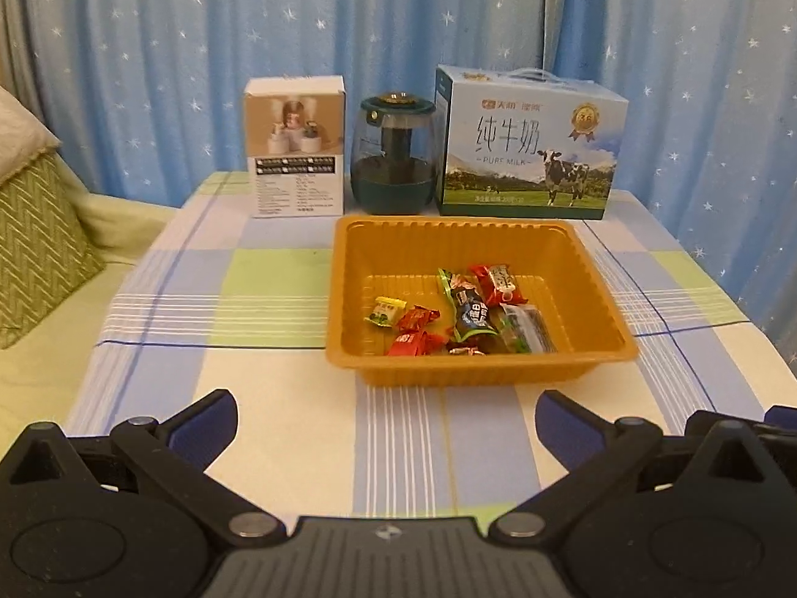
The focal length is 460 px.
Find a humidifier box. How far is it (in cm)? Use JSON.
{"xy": [292, 117], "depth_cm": 56.6}
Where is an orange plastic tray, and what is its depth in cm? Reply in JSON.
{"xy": [384, 256], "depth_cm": 51.8}
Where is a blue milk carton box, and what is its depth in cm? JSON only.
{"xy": [529, 145], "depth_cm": 61.0}
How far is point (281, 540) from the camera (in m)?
0.06
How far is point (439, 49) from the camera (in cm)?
83.4
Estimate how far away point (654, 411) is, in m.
0.38
